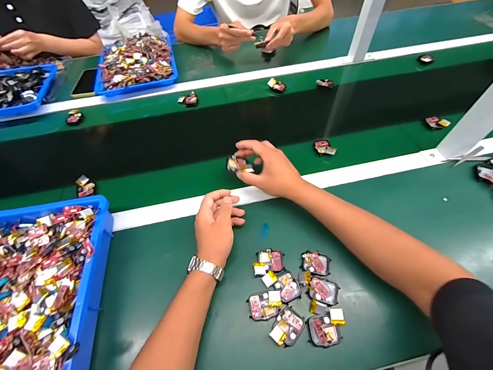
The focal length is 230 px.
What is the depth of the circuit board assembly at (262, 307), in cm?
36.8
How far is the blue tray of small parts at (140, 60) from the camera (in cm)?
78.2
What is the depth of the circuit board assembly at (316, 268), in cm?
39.9
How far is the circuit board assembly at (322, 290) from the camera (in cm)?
37.7
